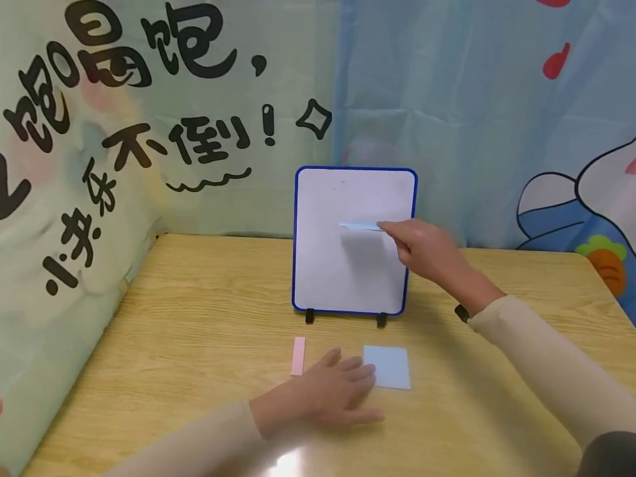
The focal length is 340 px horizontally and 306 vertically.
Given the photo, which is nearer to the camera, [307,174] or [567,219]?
[307,174]

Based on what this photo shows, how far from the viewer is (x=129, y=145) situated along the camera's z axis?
622 millimetres

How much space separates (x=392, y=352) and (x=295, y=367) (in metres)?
0.178

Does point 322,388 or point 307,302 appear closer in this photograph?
point 322,388

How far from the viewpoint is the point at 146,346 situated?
0.612 m

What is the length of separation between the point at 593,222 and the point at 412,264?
1.710ft

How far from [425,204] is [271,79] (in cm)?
40.3

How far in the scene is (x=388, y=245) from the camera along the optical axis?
60.9cm

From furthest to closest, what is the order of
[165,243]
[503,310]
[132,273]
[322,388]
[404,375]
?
[165,243] > [132,273] > [404,375] > [322,388] > [503,310]

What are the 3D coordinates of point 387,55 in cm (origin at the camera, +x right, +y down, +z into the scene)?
(10.4, -30.2, 50.8)

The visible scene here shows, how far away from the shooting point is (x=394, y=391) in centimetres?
56.5

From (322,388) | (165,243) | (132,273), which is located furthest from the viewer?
(165,243)

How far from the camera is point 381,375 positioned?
58.2cm

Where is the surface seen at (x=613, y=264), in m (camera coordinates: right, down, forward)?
(0.633, 0.062, 0.744)

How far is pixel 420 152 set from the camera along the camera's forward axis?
0.617 metres

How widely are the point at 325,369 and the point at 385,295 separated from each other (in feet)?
0.604

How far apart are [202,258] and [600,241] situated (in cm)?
89.4

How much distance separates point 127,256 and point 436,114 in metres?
0.656

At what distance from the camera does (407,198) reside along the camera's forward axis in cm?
59.8

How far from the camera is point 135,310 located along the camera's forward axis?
0.667m

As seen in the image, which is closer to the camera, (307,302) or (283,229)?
(307,302)

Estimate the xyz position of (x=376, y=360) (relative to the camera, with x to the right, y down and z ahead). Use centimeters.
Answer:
(10.3, 23.9, 60.3)

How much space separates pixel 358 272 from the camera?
613mm
